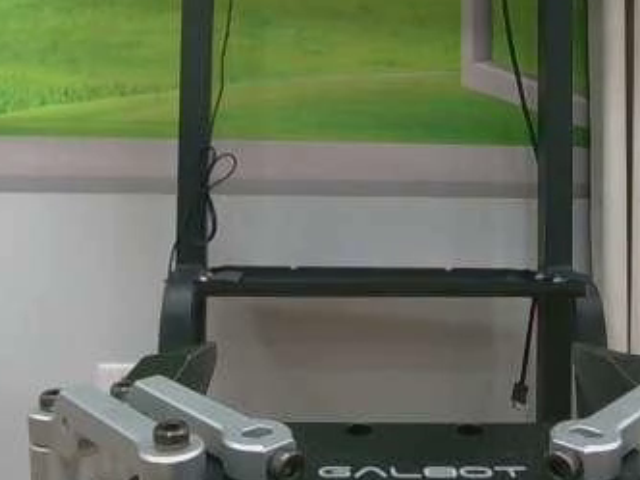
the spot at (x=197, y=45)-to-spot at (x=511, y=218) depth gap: 6.7 inches
